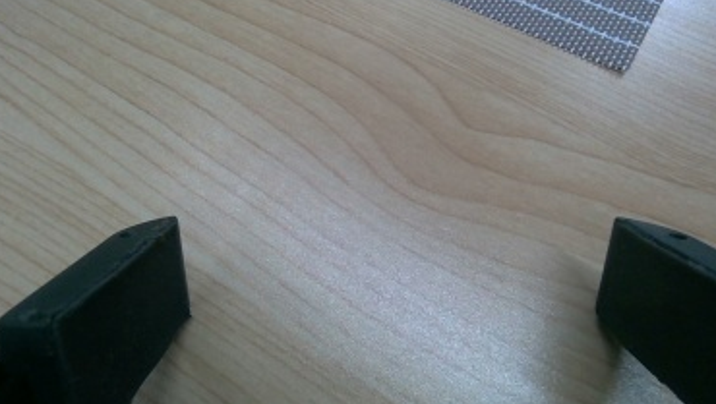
> Kindly provide the distance between the surface at 653,109 and the surface at 364,155. Measure in centimeters.
Taking depth into account, the surface at 653,109 and the surface at 364,155 are 8.6 cm apart.
> Where along the depth axis is the surface at 314,190, counting from the camera? Measure in centimeters.
Relative to the camera, the surface at 314,190 sits at a depth of 11.0 cm.
> Depth to the surface at 608,314, please. Measure in centimeters.
Seen from the camera, the surface at 608,314 lies at a depth of 9.1 cm.
> Does the surface at 364,155 sit beyond the 19 cm mark from the camera?
no
> I'm wondering how far the surface at 608,314 is from the surface at 22,84. Measure in centimeters.
The straight-line distance between the surface at 22,84 and the surface at 608,314 is 17.1 cm.
> what is distance of the surface at 653,109 to the camera
Measure in centimeters.
The distance from the camera to the surface at 653,109 comes out to 12.3 cm.
> Give me the depth of the surface at 424,155. Measure in centimeters.
The distance between the lens and the surface at 424,155 is 11.5 cm.
